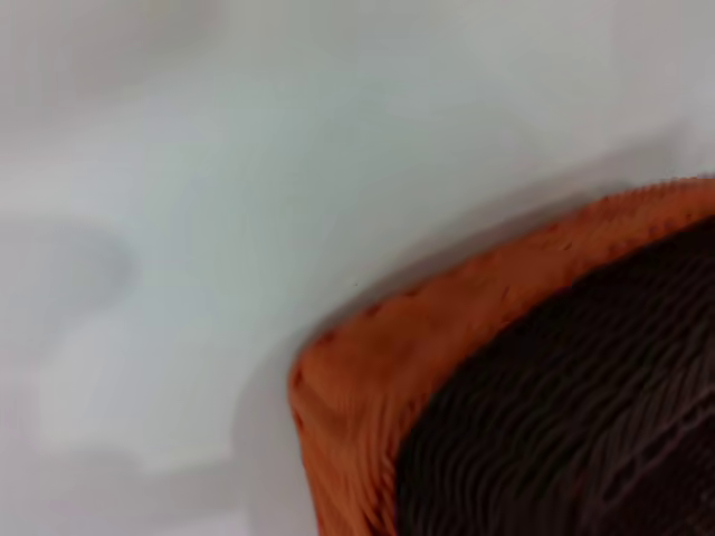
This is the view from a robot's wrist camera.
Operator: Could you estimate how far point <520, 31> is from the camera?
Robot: 11.9 inches
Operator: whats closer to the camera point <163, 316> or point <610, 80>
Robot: point <163, 316>
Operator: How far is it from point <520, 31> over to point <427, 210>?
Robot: 3.5 inches
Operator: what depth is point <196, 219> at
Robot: 9.5 inches
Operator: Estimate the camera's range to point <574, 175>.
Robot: 14.0 inches
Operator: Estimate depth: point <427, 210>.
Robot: 11.9 inches
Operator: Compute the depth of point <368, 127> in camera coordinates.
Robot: 10.7 inches
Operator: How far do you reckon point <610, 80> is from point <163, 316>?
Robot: 9.9 inches
